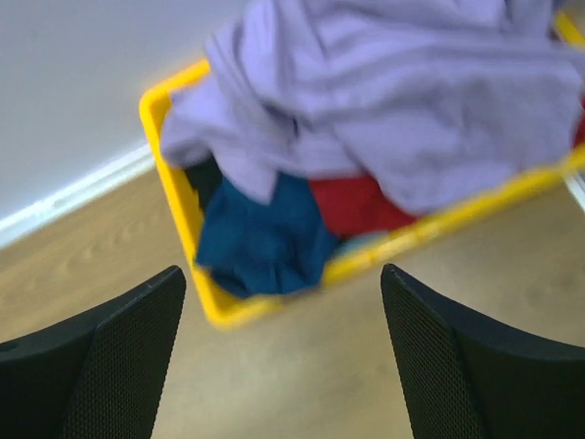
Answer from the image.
If I'm looking through this camera, how far away is the spot at pixel (27, 372) in millimeters?
Answer: 65 millimetres
Do you think the spot at pixel (166, 177) or the spot at pixel (12, 335) is closer to the camera?
Answer: The spot at pixel (166, 177)
In three-dimensional space, how far apart are the spot at pixel (30, 322) and the spot at pixel (514, 396) in millimeters?
Answer: 514 millimetres
camera to the spot at pixel (247, 305) distance pls
(Unit: millimeters)
Answer: 319 millimetres
nearer the camera? the spot at pixel (30, 322) or the spot at pixel (514, 396)
Answer: The spot at pixel (514, 396)
If I'm looking through this camera, how far away is the spot at pixel (9, 1) in millimeters?
Answer: 270 millimetres
